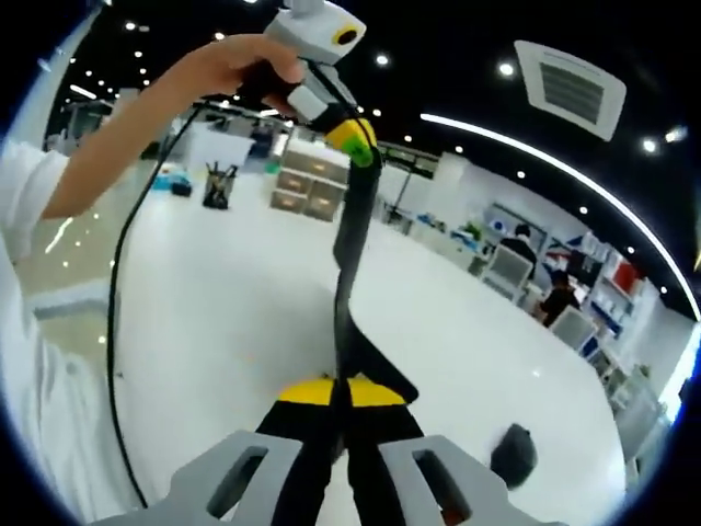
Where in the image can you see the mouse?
[512, 455]

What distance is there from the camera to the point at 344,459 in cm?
14.2

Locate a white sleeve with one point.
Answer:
(24, 195)

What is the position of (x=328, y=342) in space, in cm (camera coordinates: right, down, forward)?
(-2.1, 8.6, 27.4)

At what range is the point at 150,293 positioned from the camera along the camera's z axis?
0.693 feet

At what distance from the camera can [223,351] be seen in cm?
19.9

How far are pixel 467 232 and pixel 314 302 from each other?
10.221 ft

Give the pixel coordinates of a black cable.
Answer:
(112, 329)

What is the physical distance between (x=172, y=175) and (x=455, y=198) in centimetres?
552.7

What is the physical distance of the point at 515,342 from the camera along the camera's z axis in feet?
1.548

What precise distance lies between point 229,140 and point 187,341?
4.090ft

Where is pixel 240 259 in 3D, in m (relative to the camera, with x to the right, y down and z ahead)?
(-0.181, -0.021, 0.374)

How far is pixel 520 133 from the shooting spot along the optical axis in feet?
7.773

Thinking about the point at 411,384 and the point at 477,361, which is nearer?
the point at 411,384

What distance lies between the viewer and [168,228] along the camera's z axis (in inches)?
14.35

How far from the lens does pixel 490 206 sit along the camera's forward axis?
441.7 cm

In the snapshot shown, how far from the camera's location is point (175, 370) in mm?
152

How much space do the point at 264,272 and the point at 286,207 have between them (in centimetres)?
43.0

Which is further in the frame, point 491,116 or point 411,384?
point 491,116

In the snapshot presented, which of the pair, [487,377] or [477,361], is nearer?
[487,377]
